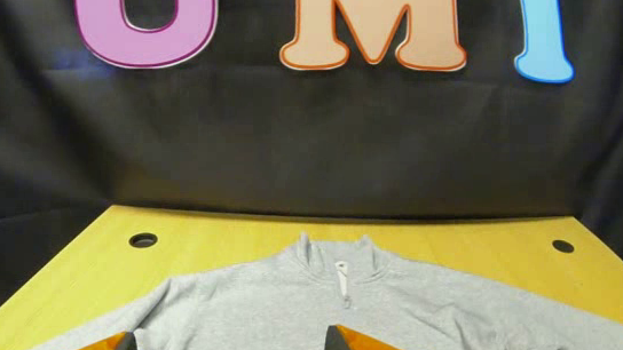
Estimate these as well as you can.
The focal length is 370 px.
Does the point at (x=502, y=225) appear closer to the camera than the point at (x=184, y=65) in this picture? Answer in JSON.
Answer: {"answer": false}
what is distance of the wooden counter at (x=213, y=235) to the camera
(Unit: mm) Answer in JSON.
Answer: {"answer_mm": 625}
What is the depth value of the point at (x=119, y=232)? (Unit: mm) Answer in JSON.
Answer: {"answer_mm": 596}
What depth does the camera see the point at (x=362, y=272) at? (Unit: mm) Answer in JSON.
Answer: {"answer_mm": 540}
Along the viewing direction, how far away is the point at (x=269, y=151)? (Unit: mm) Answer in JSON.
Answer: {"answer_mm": 640}
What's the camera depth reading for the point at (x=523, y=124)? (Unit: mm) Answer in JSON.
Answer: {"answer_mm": 632}
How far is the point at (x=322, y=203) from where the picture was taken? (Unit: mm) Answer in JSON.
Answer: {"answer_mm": 687}
